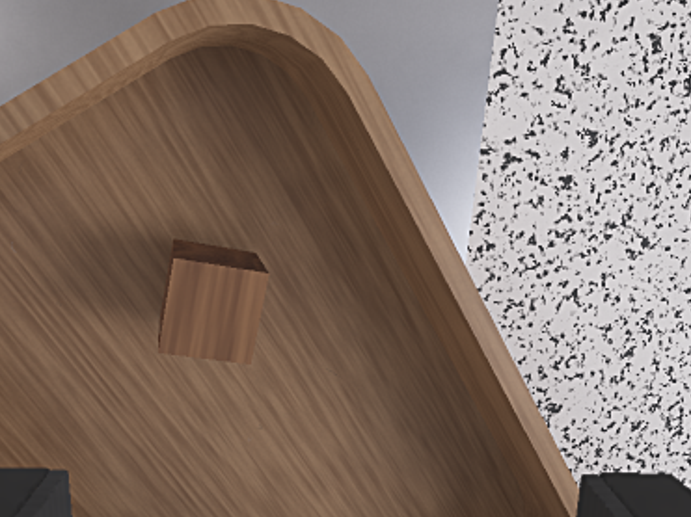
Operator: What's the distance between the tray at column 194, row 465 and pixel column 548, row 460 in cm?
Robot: It comes to 10.0 cm.
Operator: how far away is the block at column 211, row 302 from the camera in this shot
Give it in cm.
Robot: I'd say 15.7 cm.
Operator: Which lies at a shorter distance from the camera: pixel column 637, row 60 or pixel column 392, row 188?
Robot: It looks like pixel column 392, row 188 is nearer.
